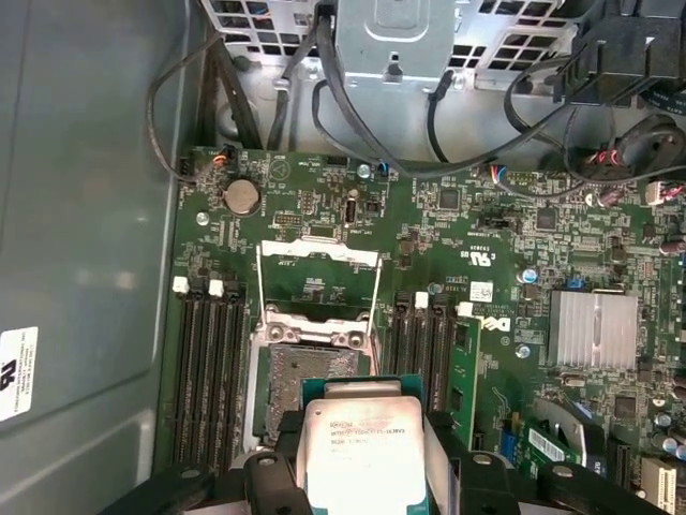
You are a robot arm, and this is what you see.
Any idea how far the point at (x=234, y=152) is from the ribbed silver heatsink located at (x=592, y=327)? Reply in plain English.
~22.5 cm

Please tell me whether the grey perforated metal drive cage located at (x=391, y=39) or the ribbed silver heatsink located at (x=592, y=327) is farther from the camera. Reply in plain English.
It would be the ribbed silver heatsink.

How far away does the point at (x=151, y=289) sit from the point where this was shot? Reply in plain English.
23.9 cm.

How far is the cpu cover located at (x=319, y=250) from the grey perforated metal drive cage located at (x=391, y=39)? Reply in plain English.
Around 12.0 cm.

Is the point at (x=78, y=417) more remote from the camera than the green circuit board located at (x=322, y=205)?
no

Q: distance between the point at (x=259, y=490) and the green circuit board located at (x=322, y=205)? Reply in plain English.
Close to 18.1 cm.

Compute the norm of the vector from the point at (x=153, y=21) to the point at (x=527, y=190). Reply in plain English.
Somewhere around 22.6 cm.

